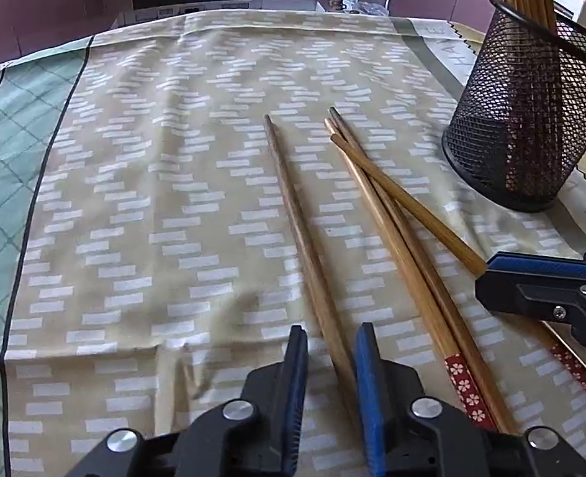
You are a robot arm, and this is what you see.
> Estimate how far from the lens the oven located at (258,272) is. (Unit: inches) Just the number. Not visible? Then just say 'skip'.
skip
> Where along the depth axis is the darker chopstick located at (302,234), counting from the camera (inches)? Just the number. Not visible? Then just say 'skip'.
6.4
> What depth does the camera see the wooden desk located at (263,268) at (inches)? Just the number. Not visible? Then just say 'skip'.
skip
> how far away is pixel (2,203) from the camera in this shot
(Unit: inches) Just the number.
6.2
